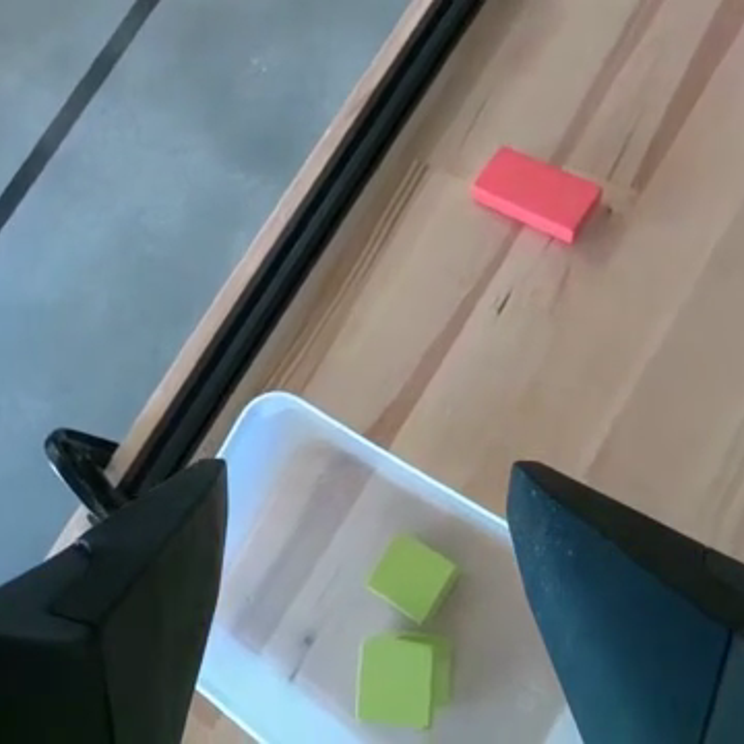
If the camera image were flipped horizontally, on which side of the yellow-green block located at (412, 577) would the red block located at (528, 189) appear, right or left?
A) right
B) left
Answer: B
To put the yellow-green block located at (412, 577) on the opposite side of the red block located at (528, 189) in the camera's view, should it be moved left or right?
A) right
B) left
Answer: A
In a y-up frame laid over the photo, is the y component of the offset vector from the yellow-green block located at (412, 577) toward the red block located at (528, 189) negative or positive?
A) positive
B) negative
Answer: A
